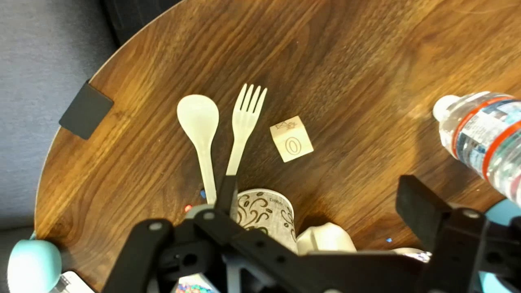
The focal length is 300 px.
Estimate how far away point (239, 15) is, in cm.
24.3
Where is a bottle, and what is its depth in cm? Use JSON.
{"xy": [480, 132], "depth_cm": 21.9}
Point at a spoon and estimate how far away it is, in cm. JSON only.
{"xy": [198, 116], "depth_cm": 27.4}
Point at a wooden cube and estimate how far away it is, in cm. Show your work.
Position in the image: (292, 141)
Edge pixels: (283, 121), (298, 157)
Size in the image = √((298 − 283)² + (157 − 121)²) = 39 px
Physical size ≈ 3.7 cm
Depth = focal length × physical size ÷ size in the image = 300 × 3.7 ÷ 39 = 28.5 cm
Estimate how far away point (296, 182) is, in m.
0.334
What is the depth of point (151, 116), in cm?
28.0
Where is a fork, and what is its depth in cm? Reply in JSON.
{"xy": [246, 116], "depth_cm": 28.3}
